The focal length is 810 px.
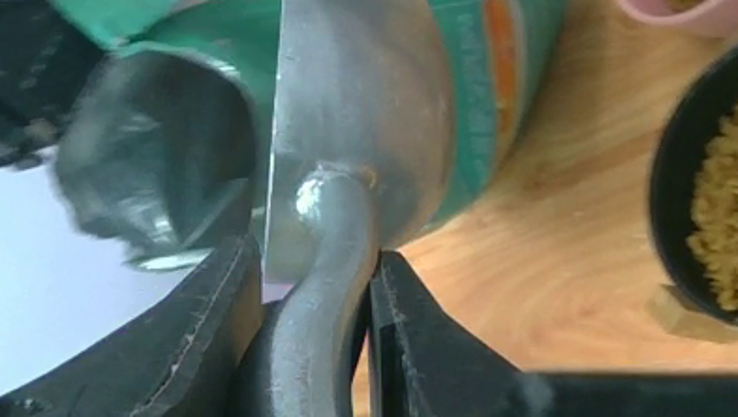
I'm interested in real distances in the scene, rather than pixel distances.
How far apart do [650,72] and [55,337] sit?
25.64 inches

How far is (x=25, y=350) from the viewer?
82.8 centimetres

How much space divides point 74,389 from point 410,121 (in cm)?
9.9

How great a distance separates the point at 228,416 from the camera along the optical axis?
0.104 meters

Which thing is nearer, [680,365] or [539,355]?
[680,365]

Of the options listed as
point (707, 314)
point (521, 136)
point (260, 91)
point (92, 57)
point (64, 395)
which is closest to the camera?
point (64, 395)

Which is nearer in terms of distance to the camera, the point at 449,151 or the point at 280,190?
the point at 280,190

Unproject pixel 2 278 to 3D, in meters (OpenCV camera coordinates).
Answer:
(-0.383, 0.073, 0.832)

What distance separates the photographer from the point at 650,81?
0.486 m

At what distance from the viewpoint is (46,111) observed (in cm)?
32.0

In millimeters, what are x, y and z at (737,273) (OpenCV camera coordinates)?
(153, 27, 341)

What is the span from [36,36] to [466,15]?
23.0cm

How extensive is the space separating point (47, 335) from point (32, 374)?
42mm

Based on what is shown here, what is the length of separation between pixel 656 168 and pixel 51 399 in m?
0.364

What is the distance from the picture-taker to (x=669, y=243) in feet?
1.264

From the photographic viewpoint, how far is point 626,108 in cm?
50.1

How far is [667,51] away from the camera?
1.566 ft

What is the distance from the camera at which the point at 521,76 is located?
496 mm

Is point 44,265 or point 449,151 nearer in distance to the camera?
point 449,151

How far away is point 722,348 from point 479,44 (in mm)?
203

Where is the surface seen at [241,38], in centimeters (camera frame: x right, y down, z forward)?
(-5.1, -6.8, 31.7)

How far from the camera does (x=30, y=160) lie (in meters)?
0.321

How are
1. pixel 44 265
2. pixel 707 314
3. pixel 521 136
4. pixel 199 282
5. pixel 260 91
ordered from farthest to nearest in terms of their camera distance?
pixel 44 265
pixel 521 136
pixel 707 314
pixel 260 91
pixel 199 282
